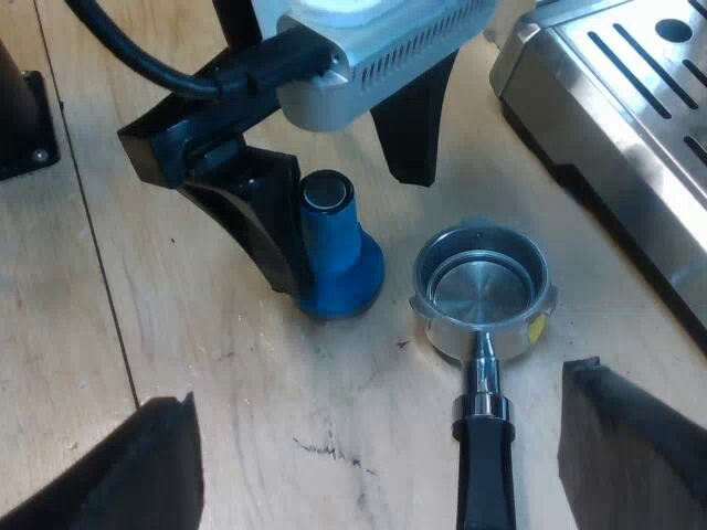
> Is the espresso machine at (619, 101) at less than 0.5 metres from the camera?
yes
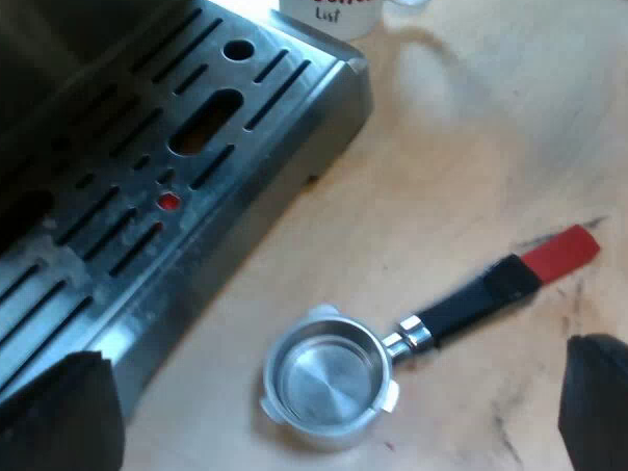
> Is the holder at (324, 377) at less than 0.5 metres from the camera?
yes
